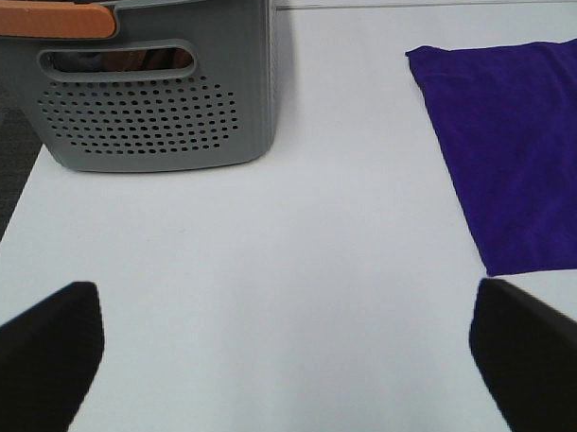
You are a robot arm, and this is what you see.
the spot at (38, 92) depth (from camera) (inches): 15
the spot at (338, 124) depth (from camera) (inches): 20
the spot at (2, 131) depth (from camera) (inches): 61
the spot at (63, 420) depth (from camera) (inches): 4
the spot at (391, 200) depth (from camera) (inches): 18
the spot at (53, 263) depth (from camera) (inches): 16
